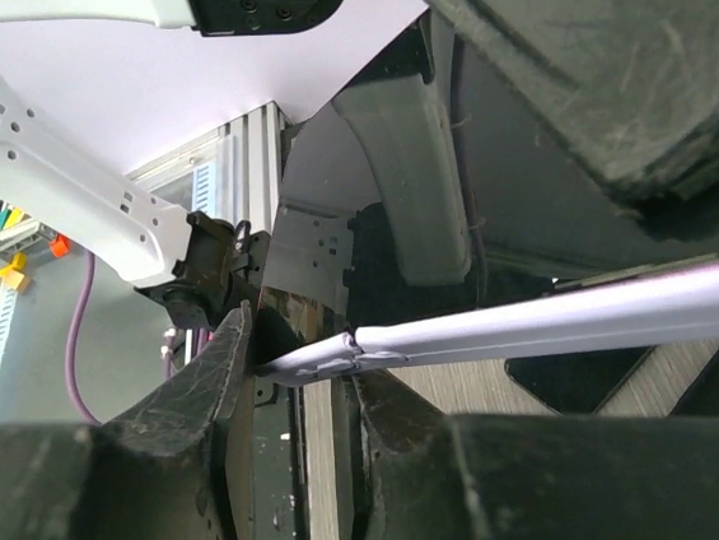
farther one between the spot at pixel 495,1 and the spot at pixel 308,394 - The spot at pixel 308,394.
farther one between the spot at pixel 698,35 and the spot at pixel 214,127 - The spot at pixel 214,127.
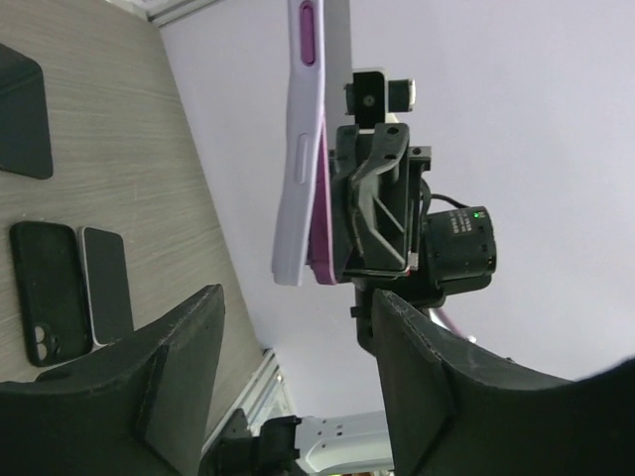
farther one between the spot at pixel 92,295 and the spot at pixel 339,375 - The spot at pixel 339,375.
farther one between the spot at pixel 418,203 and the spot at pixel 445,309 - The spot at pixel 445,309.
